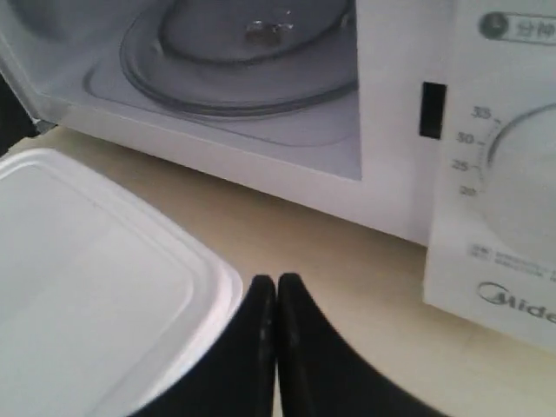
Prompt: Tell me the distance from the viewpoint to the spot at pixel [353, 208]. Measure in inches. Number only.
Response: 8.9

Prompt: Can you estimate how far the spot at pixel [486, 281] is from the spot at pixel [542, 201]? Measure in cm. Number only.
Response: 6.0

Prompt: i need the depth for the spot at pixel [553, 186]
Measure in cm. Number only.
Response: 10.5

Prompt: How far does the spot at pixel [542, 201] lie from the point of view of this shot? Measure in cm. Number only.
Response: 10.9

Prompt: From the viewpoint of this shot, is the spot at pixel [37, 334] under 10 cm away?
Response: Nope.

